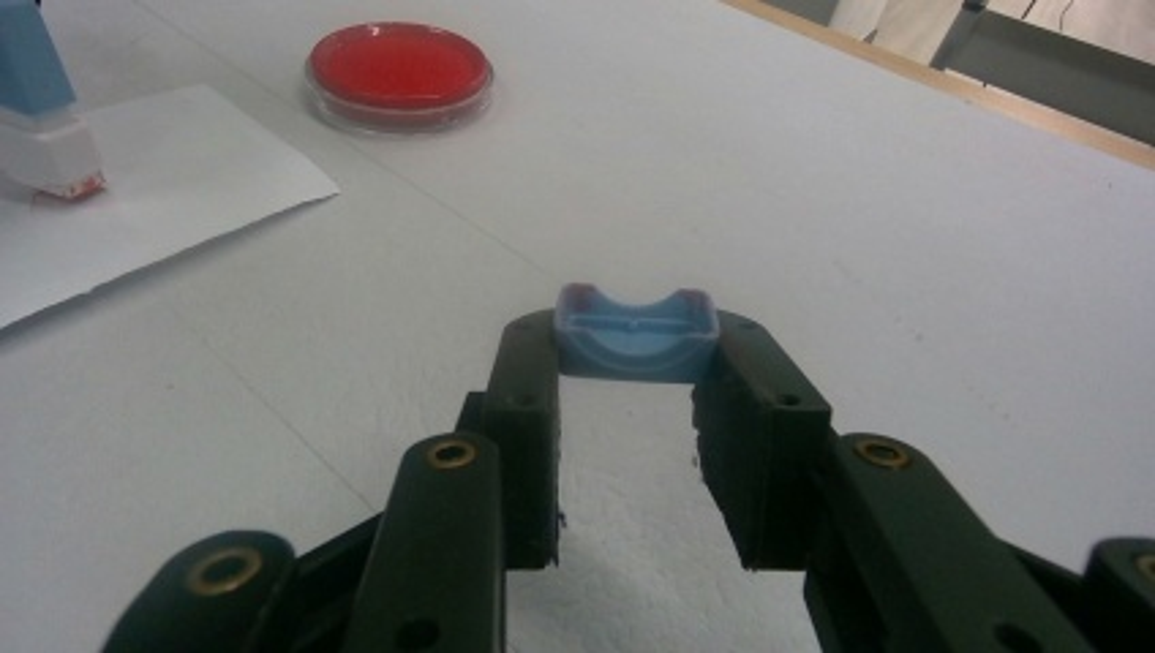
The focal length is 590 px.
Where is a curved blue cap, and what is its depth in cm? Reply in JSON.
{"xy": [633, 333], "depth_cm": 8.1}
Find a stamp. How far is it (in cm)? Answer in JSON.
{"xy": [34, 104], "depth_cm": 16.2}
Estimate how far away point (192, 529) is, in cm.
12.9
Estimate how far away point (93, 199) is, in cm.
19.1
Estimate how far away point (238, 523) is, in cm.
13.2
